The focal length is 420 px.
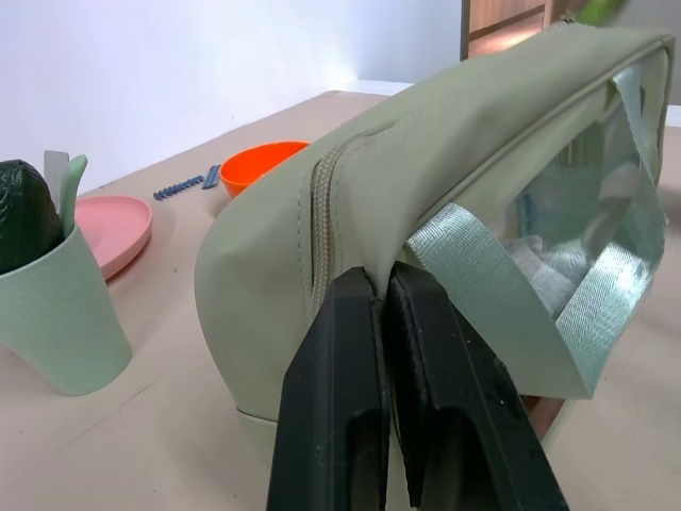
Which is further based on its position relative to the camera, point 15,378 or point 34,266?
point 15,378

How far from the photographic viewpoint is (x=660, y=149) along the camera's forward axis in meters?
0.199

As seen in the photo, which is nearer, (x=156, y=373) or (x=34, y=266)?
(x=34, y=266)

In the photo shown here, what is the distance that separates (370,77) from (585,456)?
0.912 metres

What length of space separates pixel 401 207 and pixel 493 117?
1.81 inches

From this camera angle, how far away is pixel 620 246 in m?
0.192

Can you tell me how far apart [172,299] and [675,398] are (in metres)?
0.349

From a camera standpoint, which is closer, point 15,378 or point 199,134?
point 15,378

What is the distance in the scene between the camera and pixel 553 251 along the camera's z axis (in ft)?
0.620

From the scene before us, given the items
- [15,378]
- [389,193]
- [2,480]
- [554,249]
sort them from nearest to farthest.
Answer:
1. [389,193]
2. [554,249]
3. [2,480]
4. [15,378]

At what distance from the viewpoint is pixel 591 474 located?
193 millimetres

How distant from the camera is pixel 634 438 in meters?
0.204

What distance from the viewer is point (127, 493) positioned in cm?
21.9

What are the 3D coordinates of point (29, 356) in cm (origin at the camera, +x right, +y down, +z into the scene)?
(-19.8, 6.5, 26.3)

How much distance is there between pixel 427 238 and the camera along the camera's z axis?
103 millimetres

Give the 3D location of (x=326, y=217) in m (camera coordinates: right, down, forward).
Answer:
(-0.004, -0.010, 0.112)

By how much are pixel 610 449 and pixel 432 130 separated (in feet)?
0.618

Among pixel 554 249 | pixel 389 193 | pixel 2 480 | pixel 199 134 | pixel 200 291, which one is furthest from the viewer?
pixel 199 134

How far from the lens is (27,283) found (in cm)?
23.8

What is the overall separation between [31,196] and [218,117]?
52.1cm

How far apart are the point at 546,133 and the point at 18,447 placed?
12.91 inches

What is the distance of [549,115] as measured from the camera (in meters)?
0.134

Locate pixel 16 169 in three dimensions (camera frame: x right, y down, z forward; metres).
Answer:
(-0.181, -0.047, 0.230)
